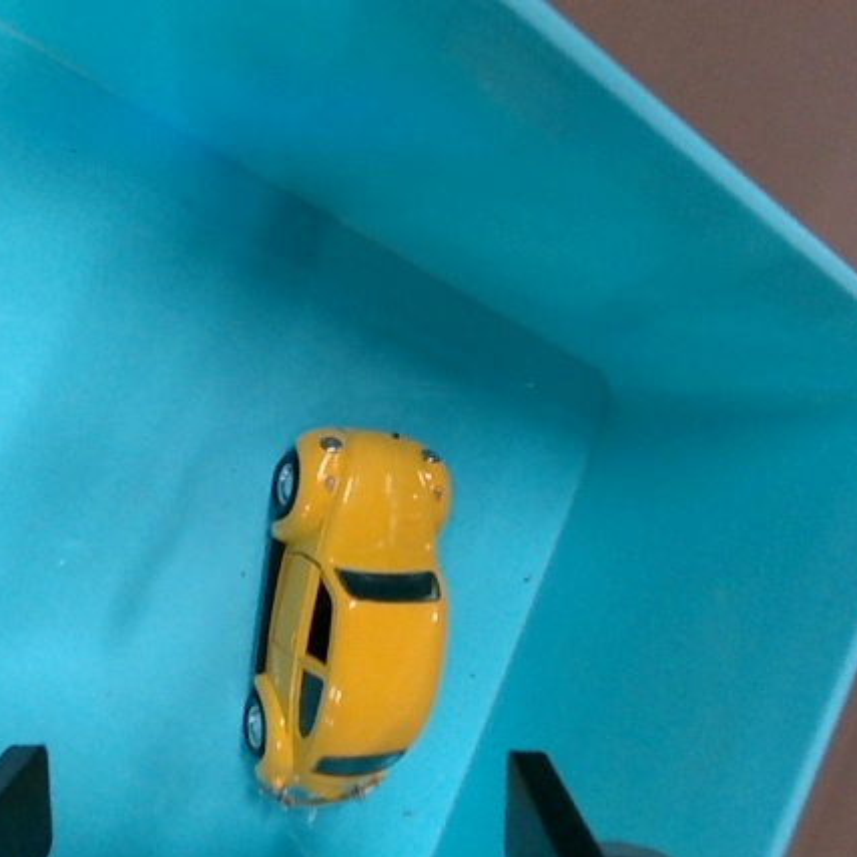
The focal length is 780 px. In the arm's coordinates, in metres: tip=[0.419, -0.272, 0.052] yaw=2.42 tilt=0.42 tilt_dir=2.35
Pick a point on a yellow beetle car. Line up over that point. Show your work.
Yellow beetle car: at (354, 611)
Where the gripper would land: (207, 666)
Error right in the picture ≈ 0.029 m
Error up in the picture ≈ 0.023 m
Picture right, in the arm's axes = (cos(yaw), sin(yaw)) = (cos(2.42), sin(2.42)) = (-0.751, 0.661)
Picture up, in the arm's axes = (-sin(yaw), cos(yaw)) = (-0.661, -0.751)
Move = error right × picture right + error up × picture up = 0.029 × (-0.751, 0.661) + 0.023 × (-0.661, -0.751) = (-0.037, 0.002) m
Target = tip + move = (0.419, -0.272) + (-0.037, 0.002) = (0.382, -0.270) m
Distance to move = √((-0.037)² + 0.002²) = 0.037 m
Lined up before the move (within 0.02 m)? 0.037 ≥ 0.02, so no
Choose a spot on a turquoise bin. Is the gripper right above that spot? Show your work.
Turquoise bin: at (37, 275)
Where the gripper would land: (207, 666)
Error right in the picture ≈ -0.040 m
Error up in the picture ≈ 0.106 m
Picture right, in the arm's axes = (cos(yaw), sin(yaw)) = (cos(2.42), sin(2.42)) = (-0.751, 0.661)
Picture up, in the arm's axes = (-sin(yaw), cos(yaw)) = (-0.661, -0.751)
Move = error right × picture right + error up × picture up = -0.040 × (-0.751, 0.661) + 0.106 × (-0.661, -0.751) = (-0.040, -0.106) m
Target = tip + move = (0.419, -0.272) + (-0.040, -0.106) = (0.379, -0.378) m
Distance to move = √((-0.040)² + (-0.106)²) = 0.113 m
Lined up (within 0.02 m)? 0.113 ≥ 0.02, so no
